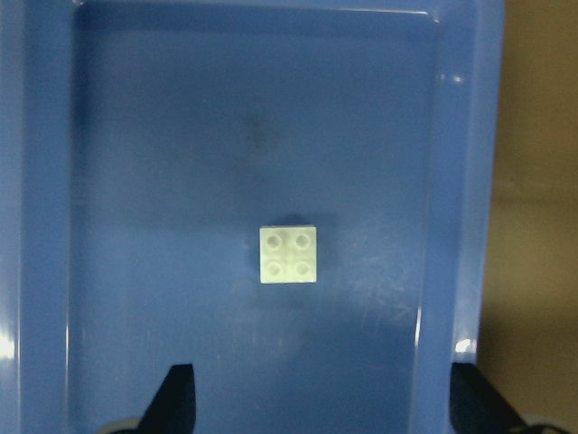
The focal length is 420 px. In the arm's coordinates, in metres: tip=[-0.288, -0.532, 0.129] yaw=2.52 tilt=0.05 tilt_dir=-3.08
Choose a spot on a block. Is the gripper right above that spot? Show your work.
Block: pixel (287, 246)
Going straight down, the gripper lands at: (300, 284)
Gap right in the image ~ -0.010 m
Gap up in the image ~ 0.031 m
Image right, in the arm's axes = (cos(yaw), sin(yaw)) = (cos(2.52), sin(2.52)) = (-0.813, 0.582)
Image up, in the arm's axes = (-sin(yaw), cos(yaw)) = (-0.582, -0.813)
Move = gap right * image right + gap up * image up = -0.010 * (-0.813, 0.582) + 0.031 * (-0.582, -0.813) = (-0.010, -0.031) m
New position = tip + move = (-0.288, -0.532) + (-0.010, -0.031) = (-0.298, -0.563) m
Length of the move = sqrt((-0.010)**2 + (-0.031)**2) = 0.033 m
Lined up (within 0.02 m)? 0.033 >= 0.02, so no
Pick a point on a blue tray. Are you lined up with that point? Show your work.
Blue tray: pixel (169, 128)
Going straight down, the gripper lands at: (300, 284)
Gap right in the image ~ -0.090 m
Gap up in the image ~ 0.112 m
Image right, in the arm's axes = (cos(yaw), sin(yaw)) = (cos(2.52), sin(2.52)) = (-0.813, 0.582)
Image up, in the arm's axes = (-sin(yaw), cos(yaw)) = (-0.582, -0.813)
Move = gap right * image right + gap up * image up = -0.090 * (-0.813, 0.582) + 0.112 * (-0.582, -0.813) = (0.008, -0.143) m
New position = tip + move = (-0.288, -0.532) + (0.008, -0.143) = (-0.280, -0.675) m
Length of the move = sqrt(0.008**2 + (-0.143)**2) = 0.143 m
Lined up (within 0.02 m)? 0.143 >= 0.02, so no
